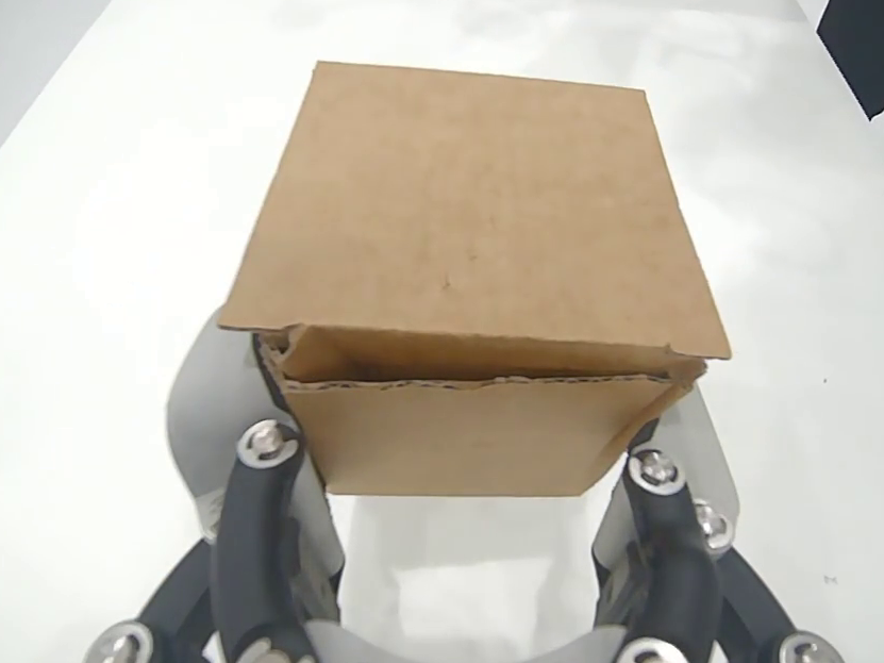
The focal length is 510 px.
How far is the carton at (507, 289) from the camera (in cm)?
8.5
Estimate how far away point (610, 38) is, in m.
0.390
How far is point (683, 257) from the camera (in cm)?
9.2
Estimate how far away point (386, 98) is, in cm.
11.0
